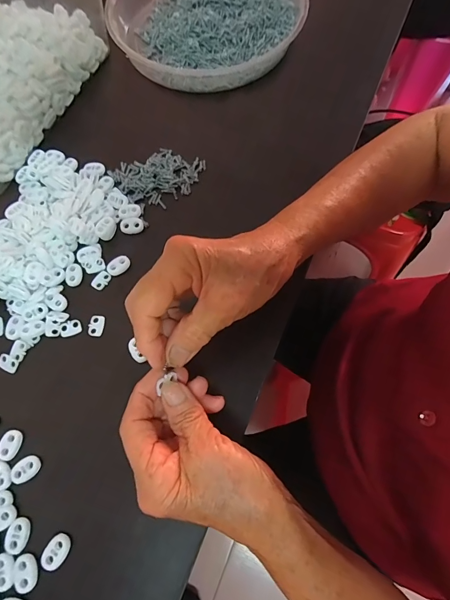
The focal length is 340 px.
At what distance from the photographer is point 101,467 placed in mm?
263

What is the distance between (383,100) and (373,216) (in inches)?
58.57

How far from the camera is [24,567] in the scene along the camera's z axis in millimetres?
232

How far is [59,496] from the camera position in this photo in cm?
25.2

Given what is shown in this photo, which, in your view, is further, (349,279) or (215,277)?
(349,279)

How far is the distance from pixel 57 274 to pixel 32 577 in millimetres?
235

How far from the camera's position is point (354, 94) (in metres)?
0.408

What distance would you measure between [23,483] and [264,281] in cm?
23.6

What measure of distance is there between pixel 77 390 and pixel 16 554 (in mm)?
118

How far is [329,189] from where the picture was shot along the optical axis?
0.258 m

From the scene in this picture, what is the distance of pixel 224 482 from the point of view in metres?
0.190

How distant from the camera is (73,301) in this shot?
1.022ft

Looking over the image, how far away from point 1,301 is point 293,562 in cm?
31.4

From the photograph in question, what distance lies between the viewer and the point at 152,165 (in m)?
0.363

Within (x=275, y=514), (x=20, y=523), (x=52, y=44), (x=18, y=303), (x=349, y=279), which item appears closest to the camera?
(x=275, y=514)

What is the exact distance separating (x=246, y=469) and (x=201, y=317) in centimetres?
9.4

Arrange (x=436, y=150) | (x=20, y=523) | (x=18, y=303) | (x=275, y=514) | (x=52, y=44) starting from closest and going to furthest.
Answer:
1. (x=275, y=514)
2. (x=20, y=523)
3. (x=436, y=150)
4. (x=18, y=303)
5. (x=52, y=44)

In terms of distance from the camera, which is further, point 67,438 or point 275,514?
point 67,438

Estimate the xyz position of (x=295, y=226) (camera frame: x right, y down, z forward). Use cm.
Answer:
(4.7, -4.9, 23.5)

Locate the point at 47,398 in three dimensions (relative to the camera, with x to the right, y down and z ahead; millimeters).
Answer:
(-148, 83, 279)

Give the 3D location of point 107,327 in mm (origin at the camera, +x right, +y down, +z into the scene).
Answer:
(-106, 25, 303)

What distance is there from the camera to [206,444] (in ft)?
0.657
